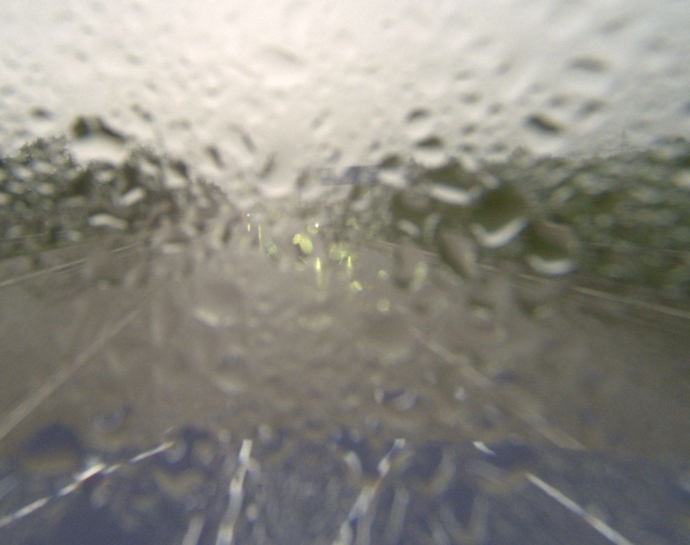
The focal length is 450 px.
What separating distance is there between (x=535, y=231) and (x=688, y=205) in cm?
291

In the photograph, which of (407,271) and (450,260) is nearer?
(407,271)

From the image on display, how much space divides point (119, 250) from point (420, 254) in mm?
12383

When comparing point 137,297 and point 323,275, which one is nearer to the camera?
point 137,297

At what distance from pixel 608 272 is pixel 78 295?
10.2 meters

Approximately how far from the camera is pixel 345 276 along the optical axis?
36.0ft

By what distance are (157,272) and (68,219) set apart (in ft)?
74.5

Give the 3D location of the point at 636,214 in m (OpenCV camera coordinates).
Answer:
(6.24, -1.41, 11.62)

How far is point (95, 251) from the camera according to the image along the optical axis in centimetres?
1766

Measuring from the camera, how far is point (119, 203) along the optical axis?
3636cm

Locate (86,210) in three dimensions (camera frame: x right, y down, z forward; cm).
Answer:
(-1891, -434, 2923)

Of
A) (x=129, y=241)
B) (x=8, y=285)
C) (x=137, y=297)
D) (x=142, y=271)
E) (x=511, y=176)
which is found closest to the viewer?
(x=137, y=297)

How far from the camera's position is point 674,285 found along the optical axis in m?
8.29

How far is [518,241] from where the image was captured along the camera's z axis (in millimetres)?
12593

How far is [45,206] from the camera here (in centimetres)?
2836

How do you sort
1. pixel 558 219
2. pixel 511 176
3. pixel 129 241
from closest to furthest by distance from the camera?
pixel 558 219
pixel 129 241
pixel 511 176

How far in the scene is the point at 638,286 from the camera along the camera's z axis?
894 centimetres

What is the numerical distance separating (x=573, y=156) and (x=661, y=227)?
3015 inches

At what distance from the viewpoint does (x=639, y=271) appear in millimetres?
9177

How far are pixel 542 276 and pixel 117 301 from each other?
29.3 feet

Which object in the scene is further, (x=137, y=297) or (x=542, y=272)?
(x=542, y=272)

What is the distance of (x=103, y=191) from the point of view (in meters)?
32.5

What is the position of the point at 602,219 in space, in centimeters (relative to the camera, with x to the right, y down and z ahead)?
(520, -123, 1084)
